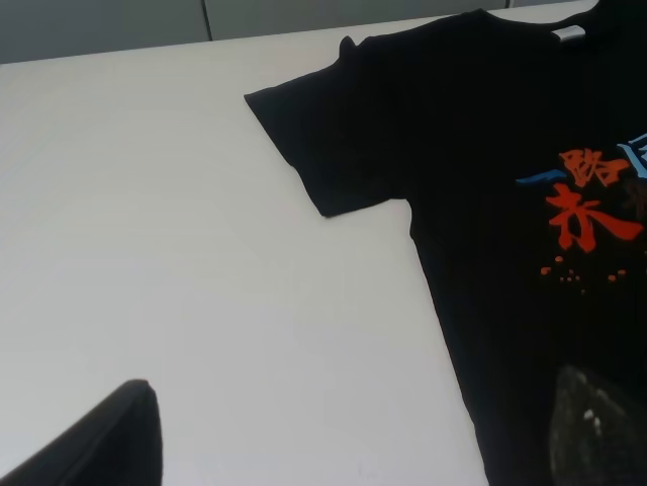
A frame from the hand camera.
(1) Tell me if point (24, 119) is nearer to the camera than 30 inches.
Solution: Yes
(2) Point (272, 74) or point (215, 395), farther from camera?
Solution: point (272, 74)
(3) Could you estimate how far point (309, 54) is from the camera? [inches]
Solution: 26.2
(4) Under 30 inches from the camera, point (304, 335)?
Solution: Yes
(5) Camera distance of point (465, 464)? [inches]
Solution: 15.3
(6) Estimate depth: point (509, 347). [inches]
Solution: 17.1
